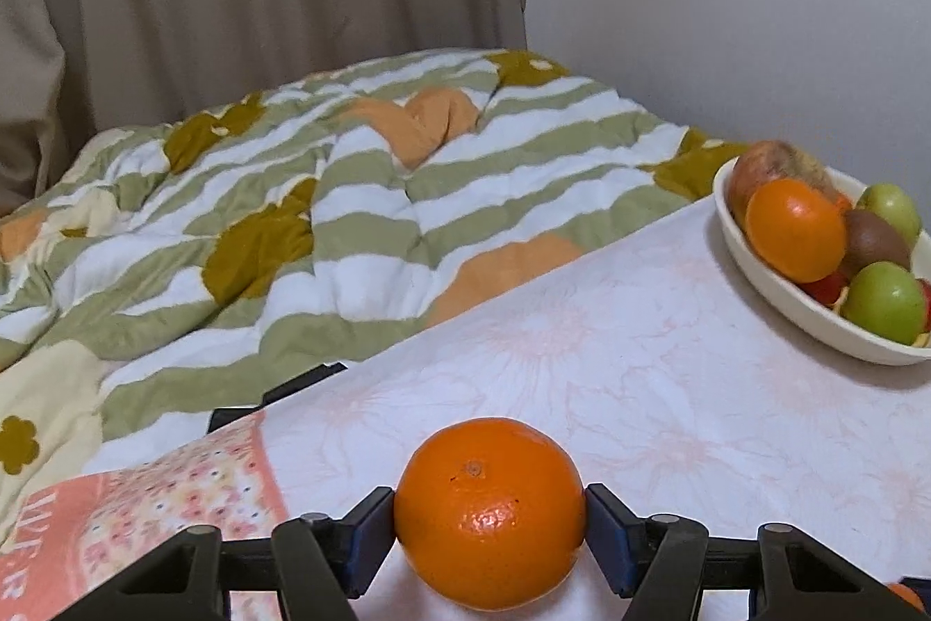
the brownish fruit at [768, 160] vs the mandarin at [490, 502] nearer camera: the mandarin
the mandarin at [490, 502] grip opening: 5.3 cm
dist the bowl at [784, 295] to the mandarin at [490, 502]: 20.1 cm
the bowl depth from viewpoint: 23.7 cm
